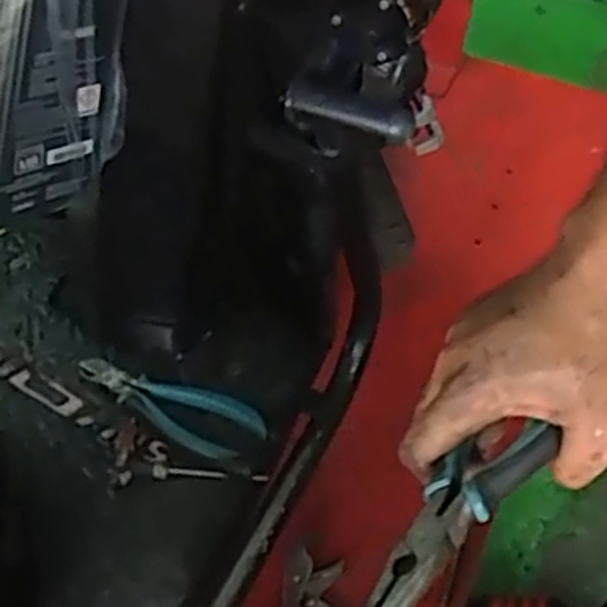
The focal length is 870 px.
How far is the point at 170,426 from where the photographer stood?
753 millimetres

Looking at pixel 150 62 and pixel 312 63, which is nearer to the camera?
pixel 312 63

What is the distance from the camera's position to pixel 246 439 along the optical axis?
0.743m

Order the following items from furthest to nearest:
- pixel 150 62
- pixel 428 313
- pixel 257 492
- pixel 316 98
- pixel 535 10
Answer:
pixel 535 10, pixel 428 313, pixel 257 492, pixel 150 62, pixel 316 98

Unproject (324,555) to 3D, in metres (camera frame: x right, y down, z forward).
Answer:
(0.023, 0.271, 0.988)

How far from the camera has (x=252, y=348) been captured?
818 mm

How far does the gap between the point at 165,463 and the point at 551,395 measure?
1.325ft

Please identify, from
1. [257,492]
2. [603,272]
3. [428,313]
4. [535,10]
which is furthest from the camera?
[535,10]

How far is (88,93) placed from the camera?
24.33 inches

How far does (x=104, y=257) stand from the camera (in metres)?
0.781

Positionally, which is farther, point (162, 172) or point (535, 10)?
point (535, 10)

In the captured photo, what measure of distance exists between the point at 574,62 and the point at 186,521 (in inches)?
52.39

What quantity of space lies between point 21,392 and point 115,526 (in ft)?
0.555

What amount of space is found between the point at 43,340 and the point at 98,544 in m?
0.221

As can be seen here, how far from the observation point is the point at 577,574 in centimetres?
110.2

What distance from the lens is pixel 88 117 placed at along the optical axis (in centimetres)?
63.1

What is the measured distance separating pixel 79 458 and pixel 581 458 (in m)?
0.450

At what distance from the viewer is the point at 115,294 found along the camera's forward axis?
0.803m

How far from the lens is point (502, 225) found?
1241 millimetres

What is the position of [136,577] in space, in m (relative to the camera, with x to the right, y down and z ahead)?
(-0.121, 0.196, 0.661)

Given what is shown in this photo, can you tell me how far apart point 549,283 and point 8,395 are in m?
0.526

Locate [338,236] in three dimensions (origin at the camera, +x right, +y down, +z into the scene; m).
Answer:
(0.027, -0.053, 0.676)
